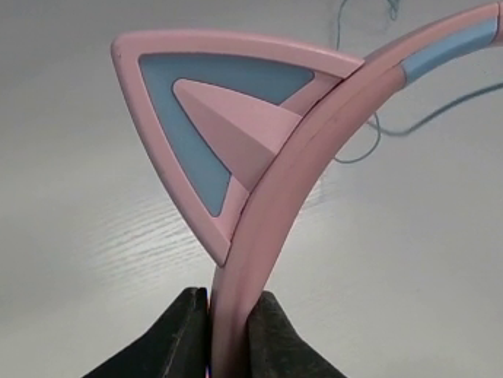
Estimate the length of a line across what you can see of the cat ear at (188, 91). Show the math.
True size ≈ 4.1 cm
Edge pixels: (115, 41), (276, 152)
Apparent size = sqrt((276 - 115)^2 + (152 - 41)^2) = 196 px
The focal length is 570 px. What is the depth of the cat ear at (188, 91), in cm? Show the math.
Depth = focal length * true size / apparent size = 570 * 4.1 / 196 = 11.9 cm
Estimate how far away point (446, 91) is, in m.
0.670
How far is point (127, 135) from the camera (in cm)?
55.8
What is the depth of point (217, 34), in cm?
12.1
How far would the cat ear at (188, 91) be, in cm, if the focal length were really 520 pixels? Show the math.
Depth = focal length * true size / apparent size = 520 * 4.1 / 196 = 10.9 cm
